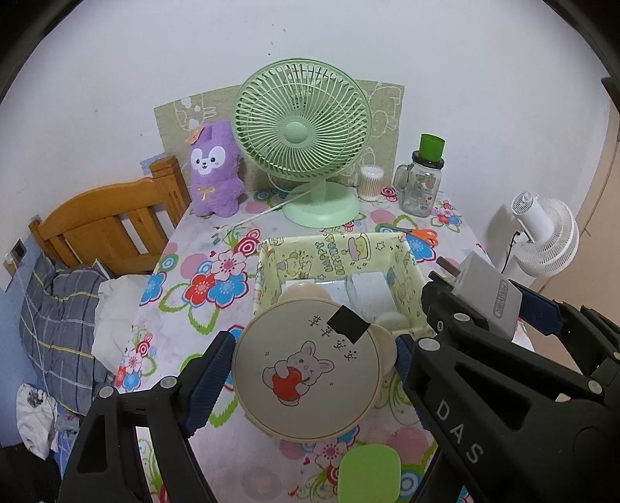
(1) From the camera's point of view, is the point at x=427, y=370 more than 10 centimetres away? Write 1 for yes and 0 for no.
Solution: 0
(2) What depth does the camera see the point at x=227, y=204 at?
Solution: 50.0 centimetres.
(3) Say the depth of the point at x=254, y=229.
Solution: 48.4 centimetres.
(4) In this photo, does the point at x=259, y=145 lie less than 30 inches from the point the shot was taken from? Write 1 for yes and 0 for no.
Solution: 1
